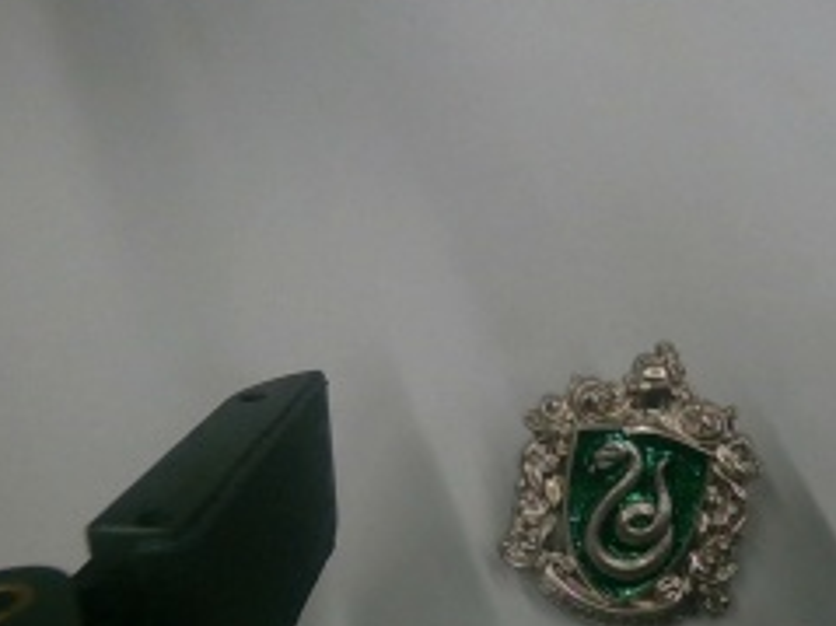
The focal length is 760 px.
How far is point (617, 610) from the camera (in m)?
0.107
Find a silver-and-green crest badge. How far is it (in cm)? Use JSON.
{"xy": [638, 459], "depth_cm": 10.5}
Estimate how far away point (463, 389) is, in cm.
12.4
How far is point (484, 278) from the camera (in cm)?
13.2
